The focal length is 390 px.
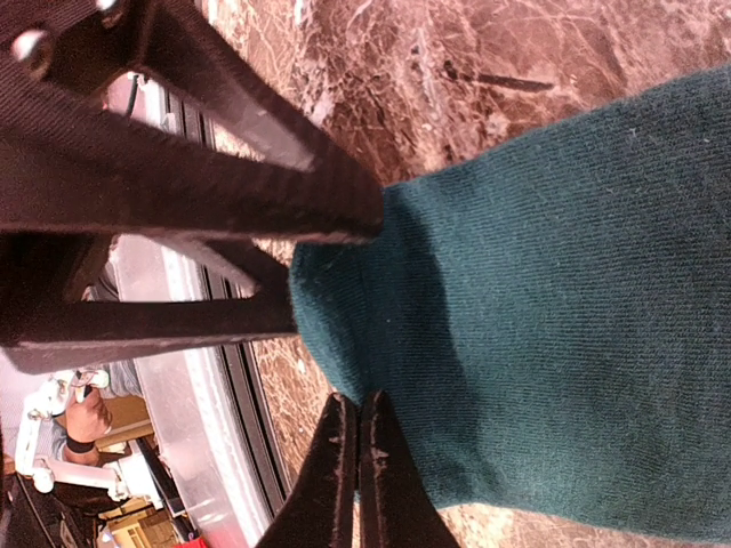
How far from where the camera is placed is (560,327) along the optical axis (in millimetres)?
67

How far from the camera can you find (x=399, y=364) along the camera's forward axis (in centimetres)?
9.1

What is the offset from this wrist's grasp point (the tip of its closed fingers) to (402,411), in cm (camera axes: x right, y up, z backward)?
(1.1, -0.3, -1.0)

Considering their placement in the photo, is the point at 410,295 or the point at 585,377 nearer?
the point at 585,377

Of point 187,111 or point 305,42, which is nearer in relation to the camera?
point 305,42

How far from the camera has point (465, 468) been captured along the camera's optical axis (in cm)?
8.8

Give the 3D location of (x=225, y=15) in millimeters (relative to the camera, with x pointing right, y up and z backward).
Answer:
(-62, 125, -153)

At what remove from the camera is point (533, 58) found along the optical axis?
62mm

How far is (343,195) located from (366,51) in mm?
55

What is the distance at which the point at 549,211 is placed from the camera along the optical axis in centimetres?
6.5

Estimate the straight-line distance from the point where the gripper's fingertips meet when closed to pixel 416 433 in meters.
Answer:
0.019

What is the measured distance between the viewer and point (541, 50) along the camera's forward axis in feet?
0.199

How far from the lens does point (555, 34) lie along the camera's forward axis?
0.057m

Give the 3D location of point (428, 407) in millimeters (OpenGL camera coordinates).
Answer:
(18, -32, -89)

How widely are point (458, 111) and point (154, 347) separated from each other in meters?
0.084

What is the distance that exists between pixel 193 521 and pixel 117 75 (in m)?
0.676

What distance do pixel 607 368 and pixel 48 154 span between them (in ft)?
0.298

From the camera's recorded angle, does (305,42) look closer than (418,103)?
No

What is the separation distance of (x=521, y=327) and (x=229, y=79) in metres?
0.073

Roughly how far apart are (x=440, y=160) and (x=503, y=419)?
0.060m

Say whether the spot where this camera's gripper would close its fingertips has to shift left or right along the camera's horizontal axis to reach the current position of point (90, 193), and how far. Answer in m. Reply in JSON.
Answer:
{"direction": "left", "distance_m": 0.032}

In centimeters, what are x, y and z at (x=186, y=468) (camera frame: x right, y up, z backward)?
(-20.1, -23.3, -40.2)

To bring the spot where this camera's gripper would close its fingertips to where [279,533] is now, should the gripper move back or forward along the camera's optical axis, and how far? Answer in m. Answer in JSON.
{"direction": "back", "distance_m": 0.040}

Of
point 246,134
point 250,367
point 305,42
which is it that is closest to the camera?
point 246,134

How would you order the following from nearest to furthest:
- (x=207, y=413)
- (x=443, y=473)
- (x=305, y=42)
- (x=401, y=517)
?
(x=401, y=517) → (x=443, y=473) → (x=305, y=42) → (x=207, y=413)

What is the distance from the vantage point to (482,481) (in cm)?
8.5

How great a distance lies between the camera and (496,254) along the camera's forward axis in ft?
0.248
